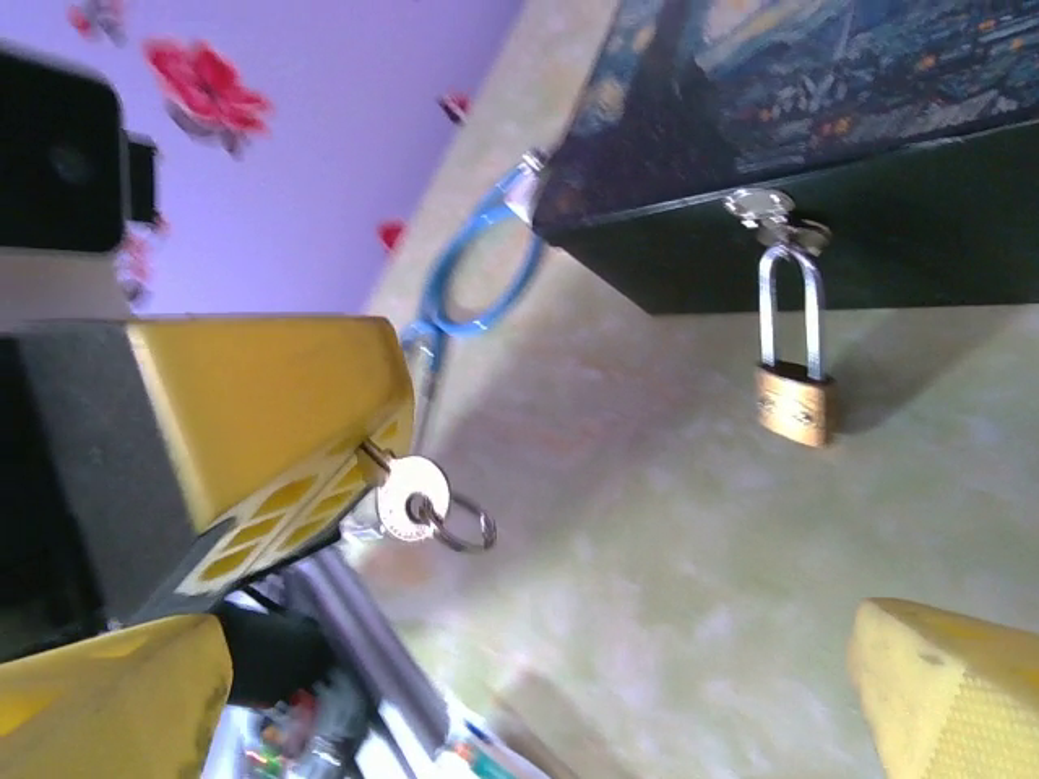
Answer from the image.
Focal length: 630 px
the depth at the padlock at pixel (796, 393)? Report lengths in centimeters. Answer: 22.5 centimeters
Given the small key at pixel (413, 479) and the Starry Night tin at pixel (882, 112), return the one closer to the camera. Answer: the small key
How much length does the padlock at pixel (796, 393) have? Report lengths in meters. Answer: 0.071 meters
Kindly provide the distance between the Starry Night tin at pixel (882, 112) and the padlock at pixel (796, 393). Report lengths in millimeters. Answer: 95 millimeters
